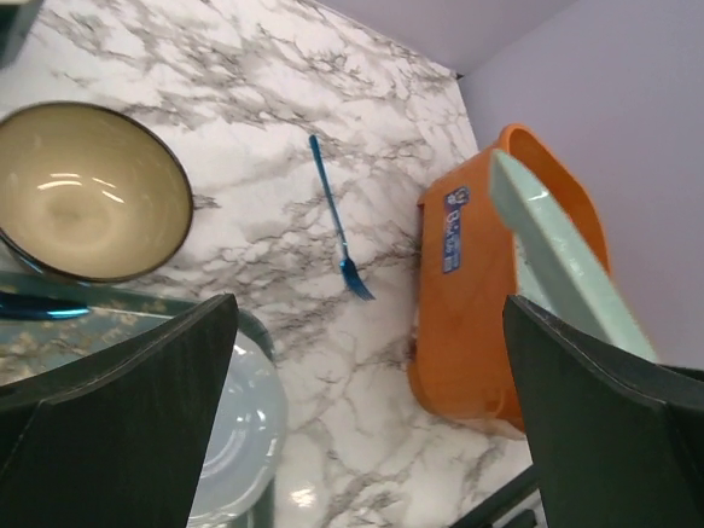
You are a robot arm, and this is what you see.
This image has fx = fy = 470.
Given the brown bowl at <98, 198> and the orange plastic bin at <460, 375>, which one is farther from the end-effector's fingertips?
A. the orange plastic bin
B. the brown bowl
A.

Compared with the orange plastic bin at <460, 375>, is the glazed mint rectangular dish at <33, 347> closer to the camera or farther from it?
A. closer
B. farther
A.

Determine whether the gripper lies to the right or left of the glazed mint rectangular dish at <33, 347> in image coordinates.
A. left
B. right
B.

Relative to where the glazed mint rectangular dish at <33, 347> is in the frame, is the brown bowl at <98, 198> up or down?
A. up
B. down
A.

